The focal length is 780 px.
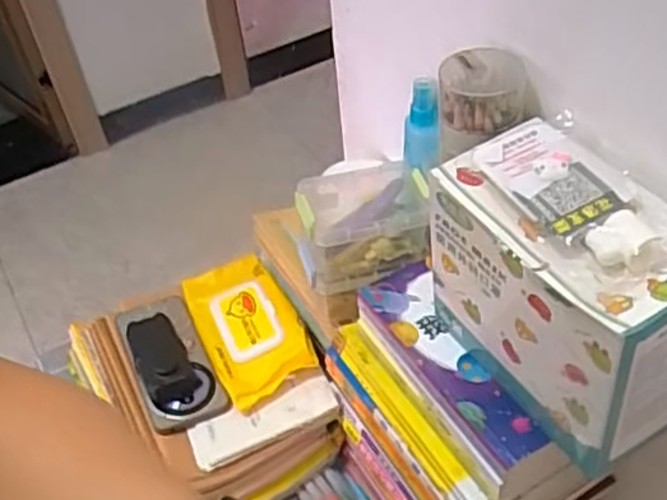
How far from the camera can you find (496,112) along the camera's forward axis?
561 mm

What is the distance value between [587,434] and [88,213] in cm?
162.3

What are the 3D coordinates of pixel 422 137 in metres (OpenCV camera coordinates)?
(0.081, -0.103, 0.708)

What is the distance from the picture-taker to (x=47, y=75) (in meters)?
2.04

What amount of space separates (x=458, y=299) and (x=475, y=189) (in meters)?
0.10

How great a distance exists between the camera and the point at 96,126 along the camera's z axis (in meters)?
2.04

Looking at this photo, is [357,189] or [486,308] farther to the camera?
[357,189]

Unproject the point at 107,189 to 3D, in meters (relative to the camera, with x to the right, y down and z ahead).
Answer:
(-0.562, -0.151, 1.963)

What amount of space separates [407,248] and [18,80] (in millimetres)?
1788

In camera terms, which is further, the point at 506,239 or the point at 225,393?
the point at 225,393

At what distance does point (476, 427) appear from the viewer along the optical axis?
576mm

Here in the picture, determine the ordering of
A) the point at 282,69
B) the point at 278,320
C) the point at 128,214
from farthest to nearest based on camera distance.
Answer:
the point at 282,69 > the point at 128,214 > the point at 278,320

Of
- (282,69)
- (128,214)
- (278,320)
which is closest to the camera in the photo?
(278,320)

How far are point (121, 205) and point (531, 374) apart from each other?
1.55 metres

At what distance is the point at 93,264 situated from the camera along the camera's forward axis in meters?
1.81

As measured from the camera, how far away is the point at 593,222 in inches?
18.36

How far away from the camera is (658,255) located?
45.6cm

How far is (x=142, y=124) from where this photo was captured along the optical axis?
2.46 m

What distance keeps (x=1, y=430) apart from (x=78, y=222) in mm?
1713

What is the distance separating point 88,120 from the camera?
2.06 m

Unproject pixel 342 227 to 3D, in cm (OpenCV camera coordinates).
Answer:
(0.8, -2.0, 68.8)

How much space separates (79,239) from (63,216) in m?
0.11
